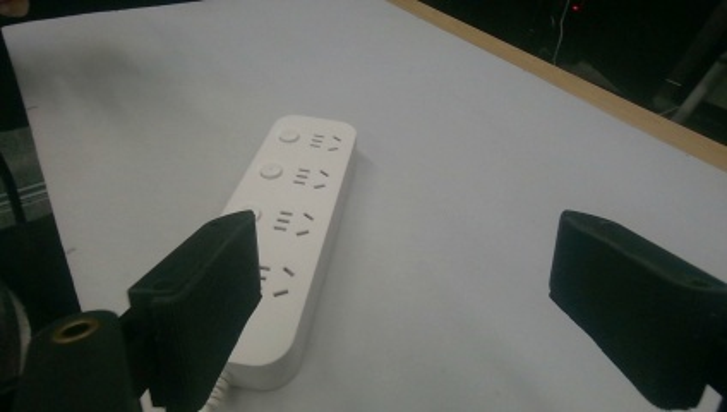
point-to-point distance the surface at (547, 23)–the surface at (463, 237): 2137 millimeters.
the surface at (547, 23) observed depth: 1948 millimeters.
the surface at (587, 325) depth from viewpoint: 85 millimeters.
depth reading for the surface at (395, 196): 302 millimeters.
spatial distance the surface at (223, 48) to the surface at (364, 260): 352 millimeters.
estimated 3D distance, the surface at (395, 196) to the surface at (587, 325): 221 millimeters.
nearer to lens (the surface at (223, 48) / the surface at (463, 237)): The surface at (463, 237).
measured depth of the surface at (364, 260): 256 millimeters.
